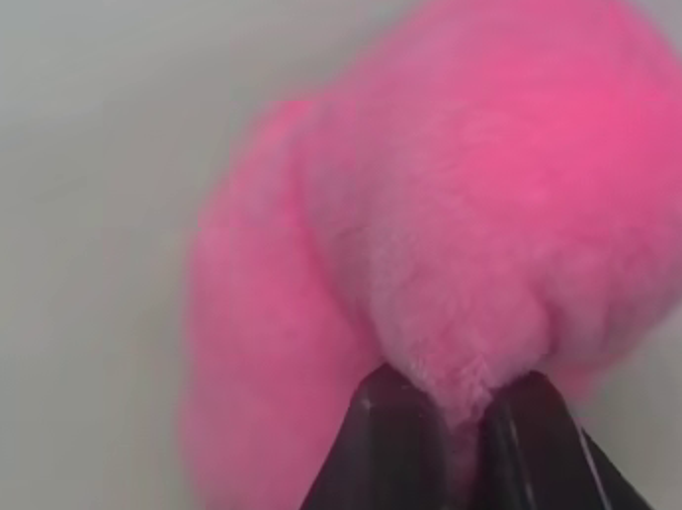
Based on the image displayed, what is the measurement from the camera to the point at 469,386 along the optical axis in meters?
0.073

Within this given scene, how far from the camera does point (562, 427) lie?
0.225ft

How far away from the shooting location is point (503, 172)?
0.270 ft

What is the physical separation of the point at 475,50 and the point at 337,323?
39mm

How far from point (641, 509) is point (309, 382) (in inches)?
2.09

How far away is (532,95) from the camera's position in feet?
0.294

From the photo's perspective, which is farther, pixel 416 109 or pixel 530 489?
pixel 416 109

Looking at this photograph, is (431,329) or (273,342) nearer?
(431,329)

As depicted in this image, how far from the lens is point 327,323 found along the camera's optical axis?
107 millimetres

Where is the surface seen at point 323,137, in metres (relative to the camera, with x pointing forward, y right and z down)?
(0.105, -0.002, -0.015)

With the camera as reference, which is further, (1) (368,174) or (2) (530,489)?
(1) (368,174)

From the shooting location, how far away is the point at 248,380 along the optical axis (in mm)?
117

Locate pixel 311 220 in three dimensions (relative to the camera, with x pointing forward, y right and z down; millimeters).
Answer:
(105, -4, -4)

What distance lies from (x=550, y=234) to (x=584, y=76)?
24 millimetres

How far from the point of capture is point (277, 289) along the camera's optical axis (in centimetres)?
11.5

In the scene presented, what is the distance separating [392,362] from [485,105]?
31 millimetres

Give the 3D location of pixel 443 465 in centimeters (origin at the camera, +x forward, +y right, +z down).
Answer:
(6.7, 0.9, 1.9)

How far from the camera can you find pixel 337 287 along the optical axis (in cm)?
10.2

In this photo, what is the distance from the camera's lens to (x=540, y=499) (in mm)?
64

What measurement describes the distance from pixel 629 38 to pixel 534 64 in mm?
17
